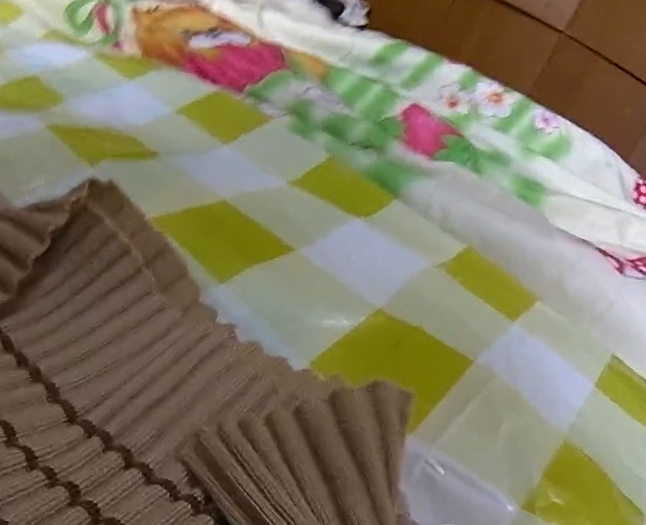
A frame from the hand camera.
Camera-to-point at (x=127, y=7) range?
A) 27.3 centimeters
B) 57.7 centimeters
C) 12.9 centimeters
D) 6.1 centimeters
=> B
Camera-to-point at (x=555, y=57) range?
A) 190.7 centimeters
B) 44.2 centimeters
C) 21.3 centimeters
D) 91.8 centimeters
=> A
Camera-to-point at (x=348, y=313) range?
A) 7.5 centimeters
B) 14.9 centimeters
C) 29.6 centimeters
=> C
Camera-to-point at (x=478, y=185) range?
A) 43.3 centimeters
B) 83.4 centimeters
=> A
